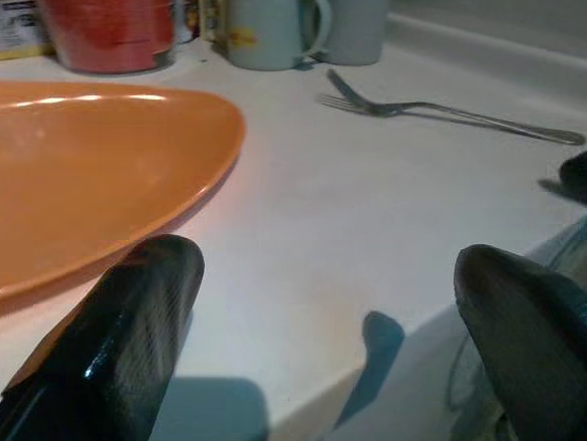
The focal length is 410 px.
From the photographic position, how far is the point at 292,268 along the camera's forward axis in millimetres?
172

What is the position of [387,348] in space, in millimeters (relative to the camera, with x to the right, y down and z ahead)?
(34, 45, 144)

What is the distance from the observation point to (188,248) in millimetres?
95

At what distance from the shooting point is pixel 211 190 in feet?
0.711

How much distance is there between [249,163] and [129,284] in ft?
0.588

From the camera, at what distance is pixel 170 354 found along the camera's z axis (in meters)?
0.082

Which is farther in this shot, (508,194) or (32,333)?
(508,194)

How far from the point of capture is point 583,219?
0.218 metres

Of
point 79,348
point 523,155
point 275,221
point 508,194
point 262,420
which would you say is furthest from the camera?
point 523,155

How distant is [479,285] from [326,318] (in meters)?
0.070

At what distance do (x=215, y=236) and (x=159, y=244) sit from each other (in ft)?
0.316

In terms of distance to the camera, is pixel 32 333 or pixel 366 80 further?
pixel 366 80

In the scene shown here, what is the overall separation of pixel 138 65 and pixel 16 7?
130 mm

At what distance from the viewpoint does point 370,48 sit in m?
0.426

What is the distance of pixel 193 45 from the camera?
472mm

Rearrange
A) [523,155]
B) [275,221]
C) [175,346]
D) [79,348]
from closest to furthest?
[79,348] < [175,346] < [275,221] < [523,155]

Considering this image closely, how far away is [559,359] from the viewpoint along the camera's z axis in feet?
0.215

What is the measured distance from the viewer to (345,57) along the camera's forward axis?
1.387 ft

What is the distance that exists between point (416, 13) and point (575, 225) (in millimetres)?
339

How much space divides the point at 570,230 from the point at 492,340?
0.166m

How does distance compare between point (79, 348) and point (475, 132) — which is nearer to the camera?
point (79, 348)

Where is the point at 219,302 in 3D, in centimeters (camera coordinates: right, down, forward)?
(-2.8, 3.1, 15.4)

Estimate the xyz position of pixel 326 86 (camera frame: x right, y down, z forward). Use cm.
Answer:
(3.0, -12.2, 37.0)
